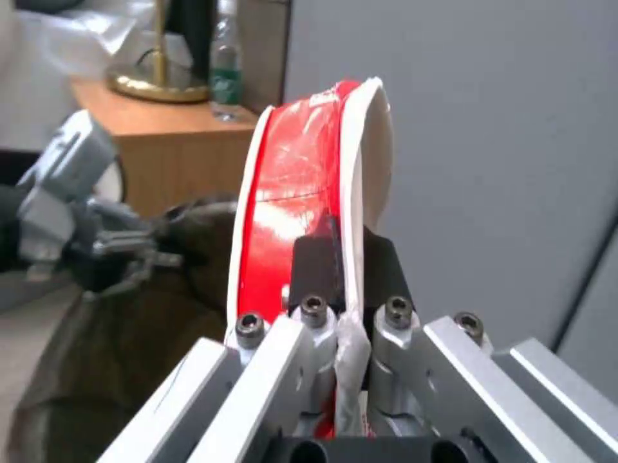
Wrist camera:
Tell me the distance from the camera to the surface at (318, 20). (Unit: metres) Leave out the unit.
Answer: 0.490
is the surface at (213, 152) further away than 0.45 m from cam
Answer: Yes.
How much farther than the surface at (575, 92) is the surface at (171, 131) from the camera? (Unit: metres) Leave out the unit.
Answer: 0.256
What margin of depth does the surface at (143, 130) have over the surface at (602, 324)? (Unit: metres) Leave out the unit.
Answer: 0.220
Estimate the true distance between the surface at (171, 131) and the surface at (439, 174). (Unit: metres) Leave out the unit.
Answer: 0.429
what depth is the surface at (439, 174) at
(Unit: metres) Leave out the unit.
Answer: 0.389
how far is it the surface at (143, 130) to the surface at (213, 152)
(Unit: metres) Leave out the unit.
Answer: 0.119
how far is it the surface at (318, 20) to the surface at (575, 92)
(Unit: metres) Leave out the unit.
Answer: 0.347
